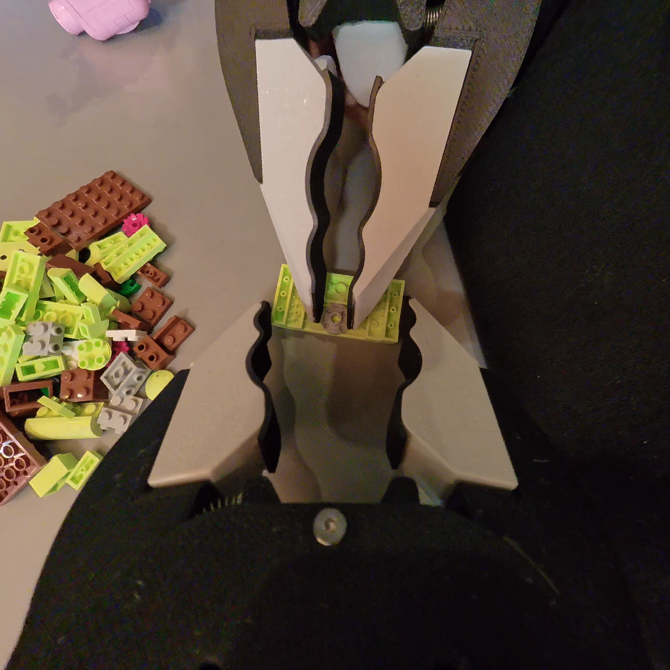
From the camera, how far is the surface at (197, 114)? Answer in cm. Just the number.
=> 17.9
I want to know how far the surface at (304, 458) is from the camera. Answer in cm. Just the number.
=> 13.7
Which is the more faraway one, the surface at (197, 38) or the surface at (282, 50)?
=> surface at (197, 38)
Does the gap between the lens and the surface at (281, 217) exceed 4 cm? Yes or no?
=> yes
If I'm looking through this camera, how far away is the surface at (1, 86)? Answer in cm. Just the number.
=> 18.7
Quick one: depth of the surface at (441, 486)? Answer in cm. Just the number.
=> 6.4
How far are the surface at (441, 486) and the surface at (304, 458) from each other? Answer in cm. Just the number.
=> 8.7
